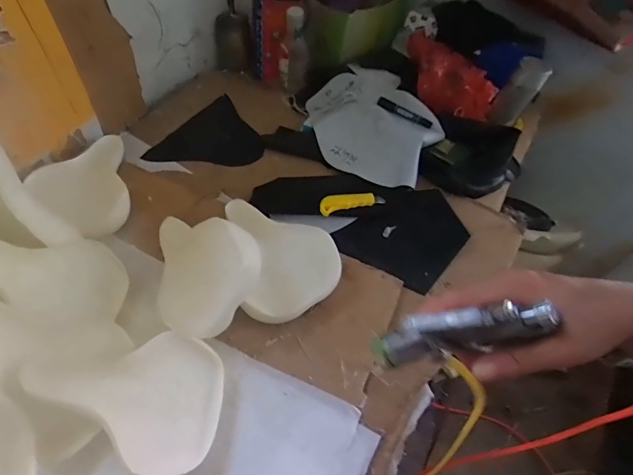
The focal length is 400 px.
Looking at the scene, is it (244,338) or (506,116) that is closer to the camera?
(244,338)

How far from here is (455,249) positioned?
2.606 ft

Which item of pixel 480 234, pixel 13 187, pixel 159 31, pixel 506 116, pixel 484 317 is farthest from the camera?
pixel 506 116

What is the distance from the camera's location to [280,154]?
0.901 m

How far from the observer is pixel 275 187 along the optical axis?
30.51 inches

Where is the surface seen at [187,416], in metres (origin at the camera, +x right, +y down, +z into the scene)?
(-0.179, 0.250, 0.526)

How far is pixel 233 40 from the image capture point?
1052mm

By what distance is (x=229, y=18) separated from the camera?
102.4 centimetres

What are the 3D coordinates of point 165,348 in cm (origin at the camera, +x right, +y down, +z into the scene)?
(-22.3, 16.3, 56.0)

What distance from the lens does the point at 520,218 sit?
4.263 feet

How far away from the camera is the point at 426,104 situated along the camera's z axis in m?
0.980

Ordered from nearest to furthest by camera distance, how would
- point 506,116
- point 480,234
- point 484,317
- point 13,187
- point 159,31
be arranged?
point 484,317 < point 13,187 < point 480,234 < point 159,31 < point 506,116

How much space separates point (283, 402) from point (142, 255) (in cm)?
36.0

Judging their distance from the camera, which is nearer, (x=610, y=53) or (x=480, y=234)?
(x=480, y=234)

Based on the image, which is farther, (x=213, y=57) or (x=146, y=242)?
(x=213, y=57)

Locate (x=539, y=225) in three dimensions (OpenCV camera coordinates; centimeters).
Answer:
(69.2, -3.5, 132.1)

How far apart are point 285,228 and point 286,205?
0.104m

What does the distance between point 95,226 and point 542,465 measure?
4.638 ft

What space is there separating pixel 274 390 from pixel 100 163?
53.9 cm

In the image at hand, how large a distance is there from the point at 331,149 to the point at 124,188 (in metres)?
0.445

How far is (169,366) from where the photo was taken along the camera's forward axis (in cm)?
55.1

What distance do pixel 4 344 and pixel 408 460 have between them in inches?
44.25

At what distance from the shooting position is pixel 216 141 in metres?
0.925
